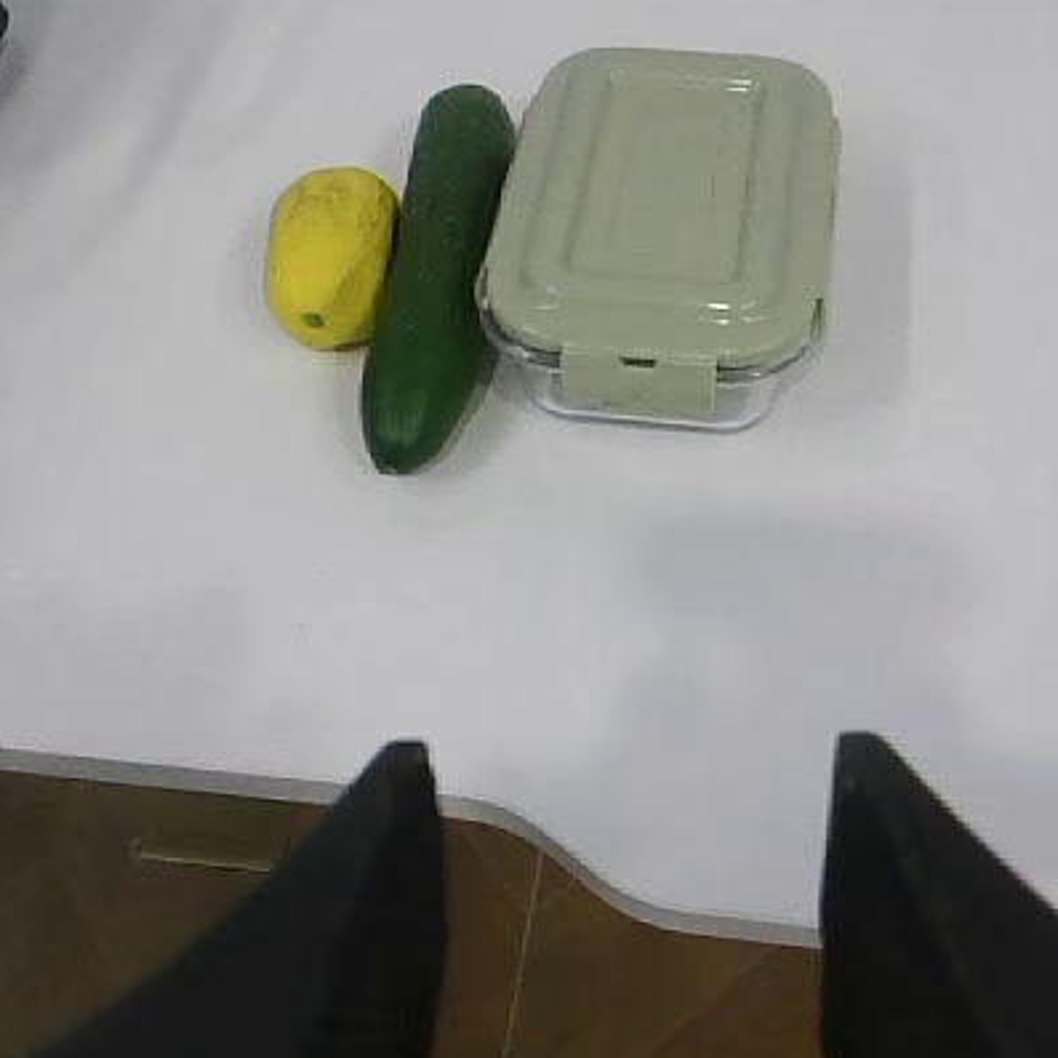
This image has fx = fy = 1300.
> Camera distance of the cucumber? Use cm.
That's 41.5 centimetres.
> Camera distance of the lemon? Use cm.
That's 43.2 centimetres.
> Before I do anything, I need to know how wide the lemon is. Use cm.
roughly 3.7 centimetres
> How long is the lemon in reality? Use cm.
Best guess, 6.2 centimetres.
